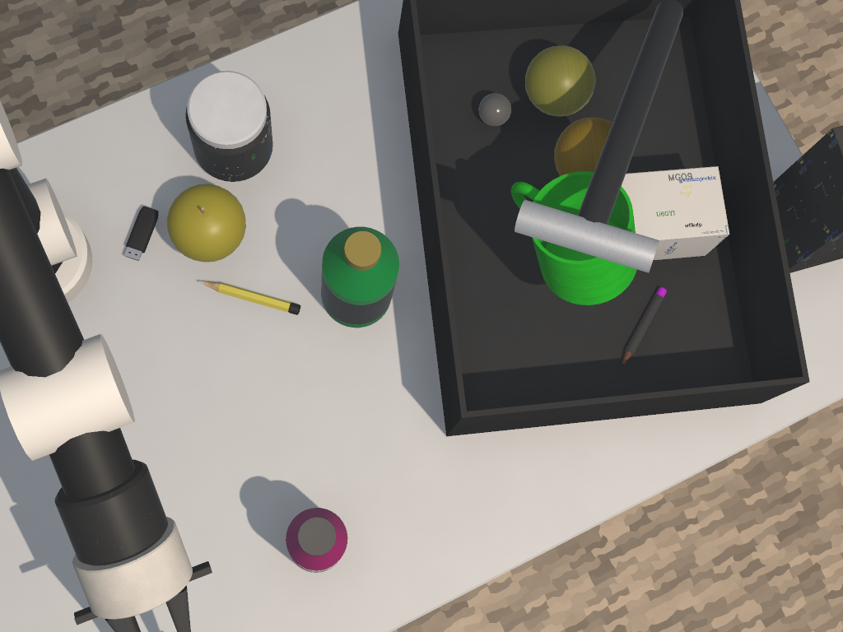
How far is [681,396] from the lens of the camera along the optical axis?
106.6 centimetres

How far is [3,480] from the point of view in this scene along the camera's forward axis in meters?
1.115

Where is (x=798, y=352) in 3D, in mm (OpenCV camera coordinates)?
(322, 31, 1078)

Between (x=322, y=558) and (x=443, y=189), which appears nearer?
(x=322, y=558)

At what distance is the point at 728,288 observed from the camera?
1208 mm

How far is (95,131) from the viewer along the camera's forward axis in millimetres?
1193

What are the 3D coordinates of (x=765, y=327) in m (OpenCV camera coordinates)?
(0.312, 0.010, 1.147)

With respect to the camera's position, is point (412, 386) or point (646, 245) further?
point (412, 386)

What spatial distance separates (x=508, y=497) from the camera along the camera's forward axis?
1.149 meters

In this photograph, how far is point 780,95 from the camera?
2.116 m

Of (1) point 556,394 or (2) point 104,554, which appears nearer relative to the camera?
(2) point 104,554

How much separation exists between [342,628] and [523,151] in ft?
1.568

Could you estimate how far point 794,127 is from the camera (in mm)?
2105

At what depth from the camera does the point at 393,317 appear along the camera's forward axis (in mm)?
1177

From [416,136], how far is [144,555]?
464 mm

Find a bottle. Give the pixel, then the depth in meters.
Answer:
(358, 276), 1.049 meters

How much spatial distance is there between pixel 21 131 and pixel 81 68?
5.45 inches

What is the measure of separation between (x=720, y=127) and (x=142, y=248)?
1.833 ft
